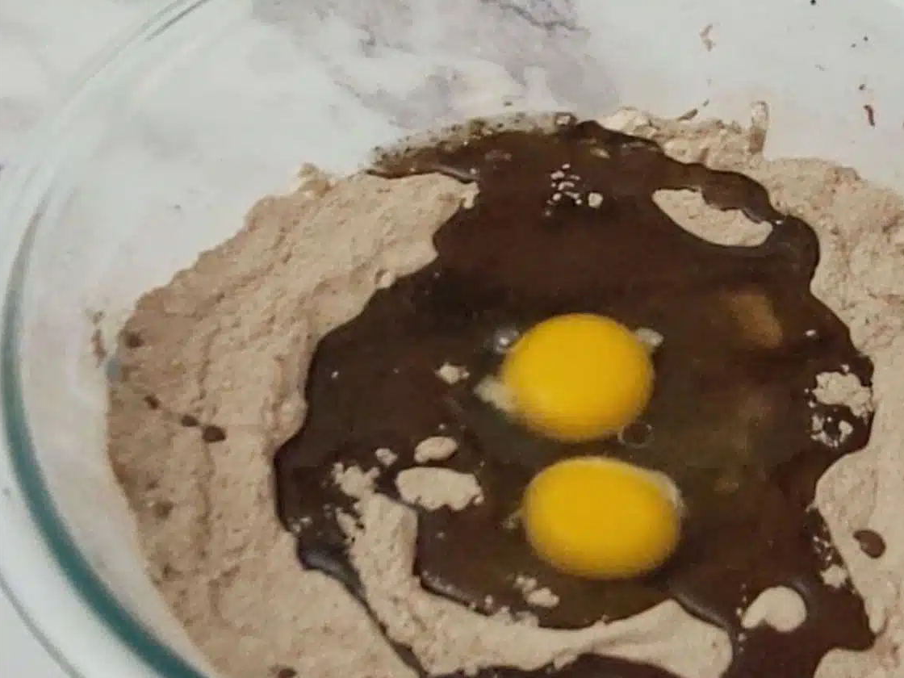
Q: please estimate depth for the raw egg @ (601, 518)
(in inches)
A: 21.6 inches
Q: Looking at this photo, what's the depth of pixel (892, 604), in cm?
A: 53.4 centimetres
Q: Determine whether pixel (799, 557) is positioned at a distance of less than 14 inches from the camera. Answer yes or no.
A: no
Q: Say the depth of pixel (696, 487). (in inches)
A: 22.3 inches
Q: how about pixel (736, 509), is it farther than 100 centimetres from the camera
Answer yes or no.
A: no
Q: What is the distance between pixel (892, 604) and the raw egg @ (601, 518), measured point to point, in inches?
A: 2.8 inches
